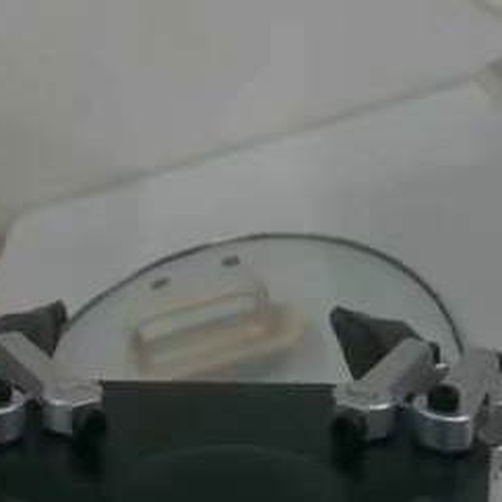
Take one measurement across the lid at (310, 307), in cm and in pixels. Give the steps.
Physical size ≈ 25.4 cm
Opposite edges: (85, 307), (443, 307)
Size in pixels = 443 − 85 = 358 px
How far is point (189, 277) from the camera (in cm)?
50.5
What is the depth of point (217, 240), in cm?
54.7
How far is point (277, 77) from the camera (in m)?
0.647
